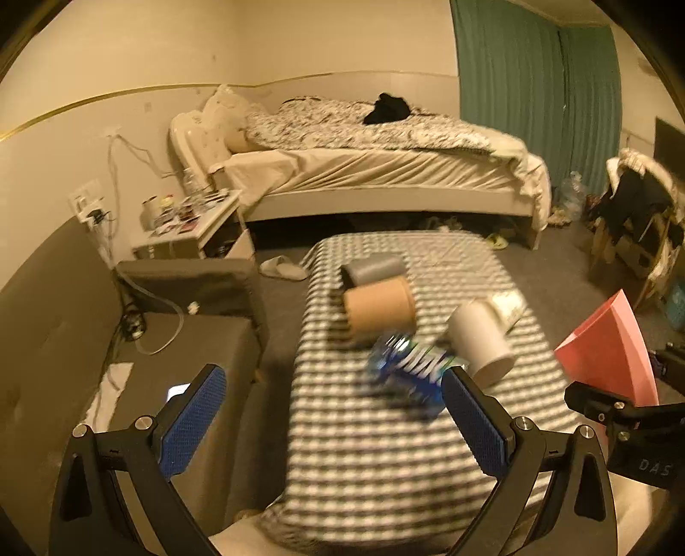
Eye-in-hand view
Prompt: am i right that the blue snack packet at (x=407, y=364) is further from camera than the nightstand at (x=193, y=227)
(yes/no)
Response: no

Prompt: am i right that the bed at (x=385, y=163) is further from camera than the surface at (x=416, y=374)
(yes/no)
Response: yes

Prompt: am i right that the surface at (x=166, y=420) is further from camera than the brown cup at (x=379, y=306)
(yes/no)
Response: no

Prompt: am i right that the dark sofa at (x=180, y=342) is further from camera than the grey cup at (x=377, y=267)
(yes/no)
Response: yes

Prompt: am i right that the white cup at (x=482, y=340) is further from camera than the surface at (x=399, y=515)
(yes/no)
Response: yes

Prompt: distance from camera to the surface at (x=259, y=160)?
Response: 123.0 centimeters

